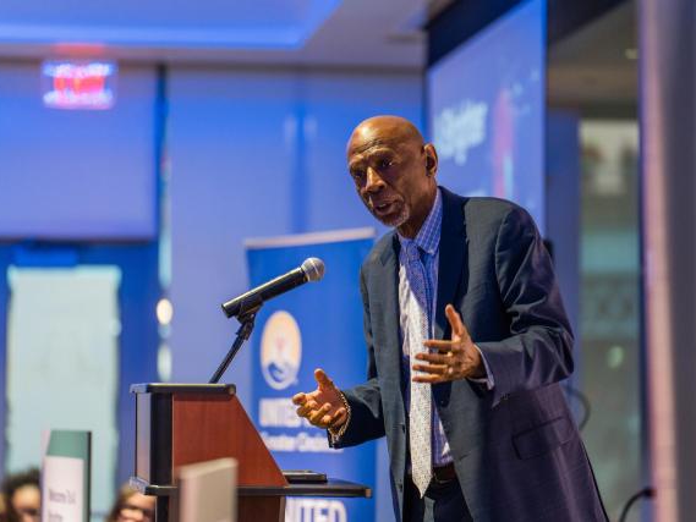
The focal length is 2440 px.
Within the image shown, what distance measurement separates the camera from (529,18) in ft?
36.2

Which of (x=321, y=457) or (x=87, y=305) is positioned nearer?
(x=321, y=457)

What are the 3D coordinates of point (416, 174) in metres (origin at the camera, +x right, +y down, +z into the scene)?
(0.15, -0.19, 5.26)

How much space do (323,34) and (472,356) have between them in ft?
34.1

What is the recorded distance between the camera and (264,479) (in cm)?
514

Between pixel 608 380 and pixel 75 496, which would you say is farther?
pixel 608 380

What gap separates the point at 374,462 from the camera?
10268 millimetres

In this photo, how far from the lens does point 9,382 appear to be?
630 inches

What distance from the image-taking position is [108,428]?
16004mm

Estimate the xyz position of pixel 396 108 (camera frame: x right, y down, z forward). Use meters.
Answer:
(0.33, -1.04, 16.64)

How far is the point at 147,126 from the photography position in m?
16.4

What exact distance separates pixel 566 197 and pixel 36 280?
3.67 meters

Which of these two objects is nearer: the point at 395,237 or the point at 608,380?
the point at 395,237

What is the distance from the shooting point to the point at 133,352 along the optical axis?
16260 millimetres

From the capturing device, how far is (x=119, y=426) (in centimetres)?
1602

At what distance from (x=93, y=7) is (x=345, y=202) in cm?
269

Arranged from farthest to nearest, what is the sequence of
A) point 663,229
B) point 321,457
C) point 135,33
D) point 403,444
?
point 135,33, point 321,457, point 663,229, point 403,444

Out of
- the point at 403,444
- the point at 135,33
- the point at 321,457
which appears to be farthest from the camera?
the point at 135,33

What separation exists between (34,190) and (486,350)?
38.7 feet

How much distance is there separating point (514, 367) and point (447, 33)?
9126 millimetres

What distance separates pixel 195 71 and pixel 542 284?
11714 millimetres

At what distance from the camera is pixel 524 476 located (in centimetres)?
497

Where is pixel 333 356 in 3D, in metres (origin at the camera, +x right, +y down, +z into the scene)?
(-0.06, 0.42, 10.80)
